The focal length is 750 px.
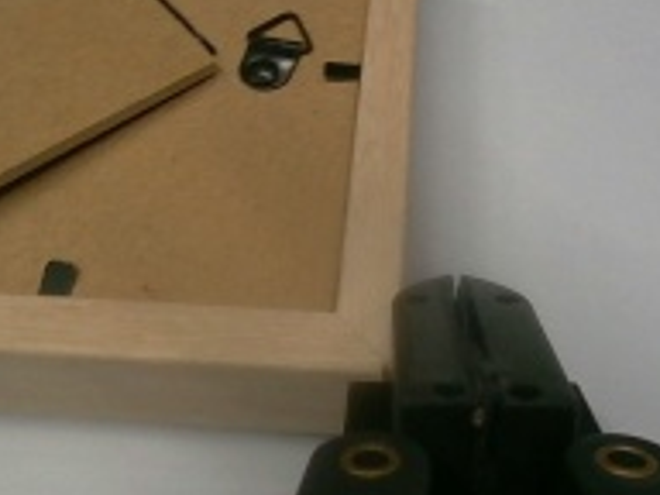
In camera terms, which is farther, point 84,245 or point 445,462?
point 84,245

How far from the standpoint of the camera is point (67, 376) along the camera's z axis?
10.3 cm

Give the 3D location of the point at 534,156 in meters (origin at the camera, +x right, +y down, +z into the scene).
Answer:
(0.044, -0.019, 0.159)

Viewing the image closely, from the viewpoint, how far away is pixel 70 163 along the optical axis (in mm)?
118

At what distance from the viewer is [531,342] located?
84 mm

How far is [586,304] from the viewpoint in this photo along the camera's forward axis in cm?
13.7

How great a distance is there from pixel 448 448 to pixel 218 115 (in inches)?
2.82

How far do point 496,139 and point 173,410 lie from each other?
90 mm

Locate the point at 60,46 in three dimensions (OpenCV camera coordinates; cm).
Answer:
(-4.4, -3.3, 12.8)

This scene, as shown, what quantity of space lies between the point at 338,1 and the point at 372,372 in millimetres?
93

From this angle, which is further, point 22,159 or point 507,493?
point 22,159

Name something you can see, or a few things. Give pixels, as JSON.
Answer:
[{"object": "metal hanger ring", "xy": [273, 53]}]

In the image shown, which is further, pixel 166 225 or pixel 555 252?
pixel 555 252

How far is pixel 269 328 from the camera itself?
9.2cm

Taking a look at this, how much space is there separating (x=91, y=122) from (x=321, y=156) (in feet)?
0.12

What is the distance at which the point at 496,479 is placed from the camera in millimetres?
74

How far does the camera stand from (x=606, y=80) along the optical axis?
17.1 centimetres

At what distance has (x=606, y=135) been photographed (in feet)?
0.53
